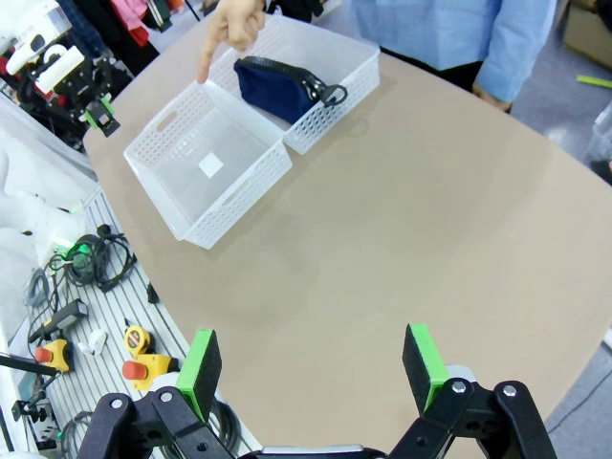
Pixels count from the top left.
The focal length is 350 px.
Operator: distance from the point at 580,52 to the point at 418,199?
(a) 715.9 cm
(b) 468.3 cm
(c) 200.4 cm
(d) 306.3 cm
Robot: c
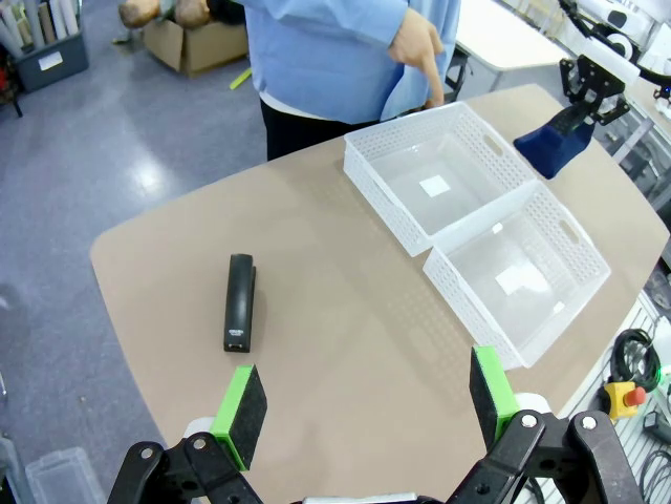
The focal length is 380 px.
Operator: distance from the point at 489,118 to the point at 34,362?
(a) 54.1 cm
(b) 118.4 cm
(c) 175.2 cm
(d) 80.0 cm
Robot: c
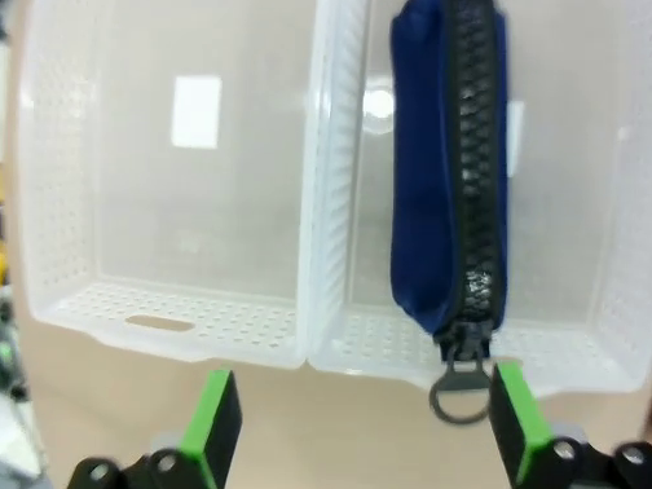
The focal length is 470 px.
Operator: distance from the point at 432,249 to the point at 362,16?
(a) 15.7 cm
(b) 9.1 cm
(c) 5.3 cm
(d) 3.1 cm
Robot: a
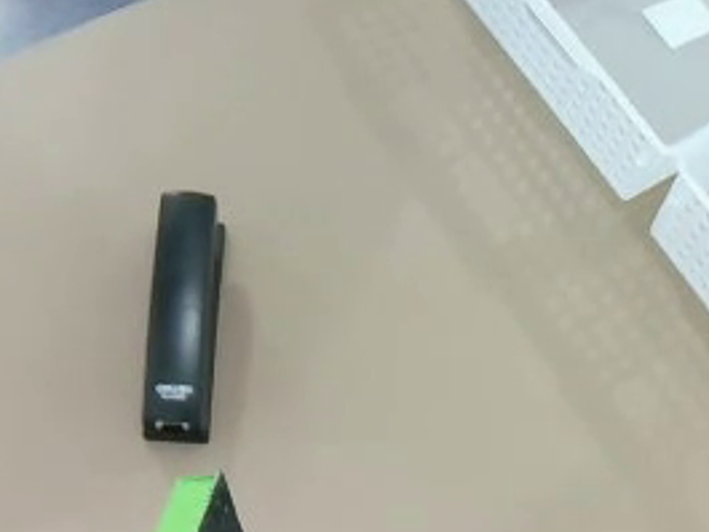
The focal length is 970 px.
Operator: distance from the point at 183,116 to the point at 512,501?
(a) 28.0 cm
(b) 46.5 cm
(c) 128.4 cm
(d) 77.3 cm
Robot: a
